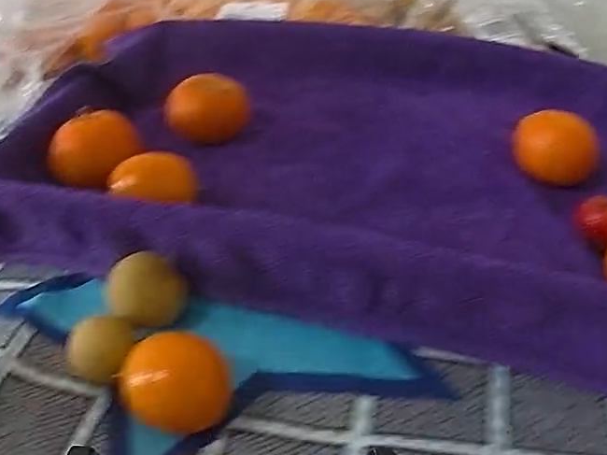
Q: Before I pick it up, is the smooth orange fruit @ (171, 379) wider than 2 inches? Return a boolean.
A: False
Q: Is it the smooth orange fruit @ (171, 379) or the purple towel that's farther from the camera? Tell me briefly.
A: The purple towel is the more distant one.
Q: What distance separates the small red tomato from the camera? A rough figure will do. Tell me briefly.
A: Looks like 8 inches.
